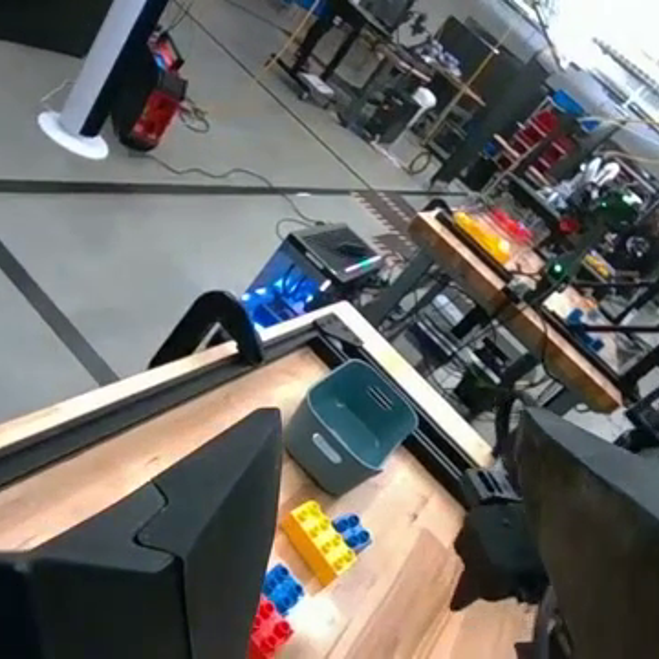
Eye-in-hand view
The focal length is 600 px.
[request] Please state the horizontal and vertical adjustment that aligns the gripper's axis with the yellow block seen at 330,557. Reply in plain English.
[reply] The in-plane displacement from the gripper axis to the yellow block seen at 330,557 amounts to 2.9 cm to the left and 28.1 cm down.
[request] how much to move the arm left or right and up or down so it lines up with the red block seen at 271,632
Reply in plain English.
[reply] Move 6.5 cm to the left and 27.2 cm down to align with the red block seen at 271,632.
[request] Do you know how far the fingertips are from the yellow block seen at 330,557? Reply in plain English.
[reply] Approximately 40.9 cm.
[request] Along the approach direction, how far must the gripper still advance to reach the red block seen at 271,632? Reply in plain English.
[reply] Around 21.1 cm forward.
